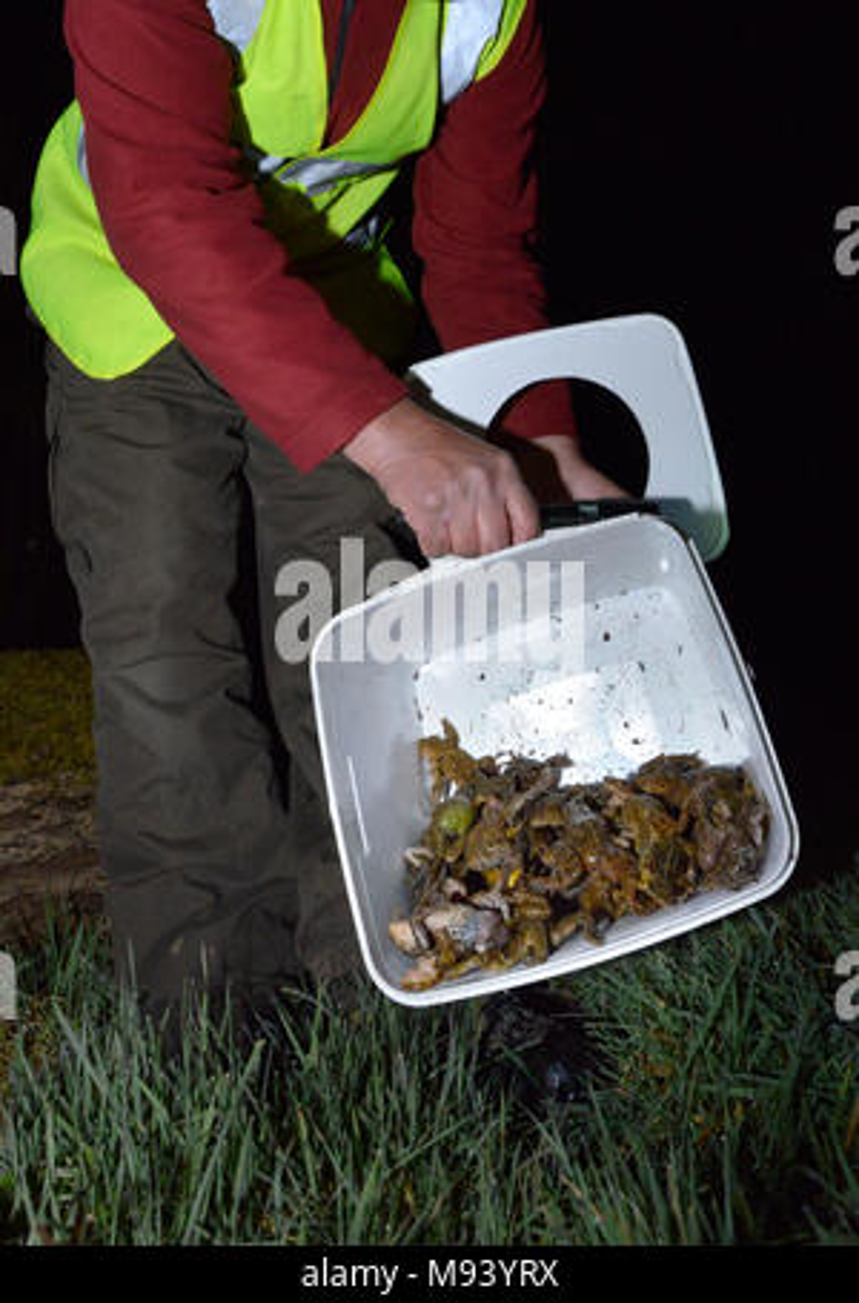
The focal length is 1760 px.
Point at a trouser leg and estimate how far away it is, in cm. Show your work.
Position in the image: (170, 677)
Opposite edges: (136, 373), (216, 986)
Apparent size = sqrt((216 - 136)^2 + (986 - 373)^2) = 618 px
True size: about 45.1 cm
Depth = focal length * true size / apparent size = 1760 * 45.1 / 618 = 128.4 cm
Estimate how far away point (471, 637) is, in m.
1.27
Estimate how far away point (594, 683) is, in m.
1.28
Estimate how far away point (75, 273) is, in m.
1.27
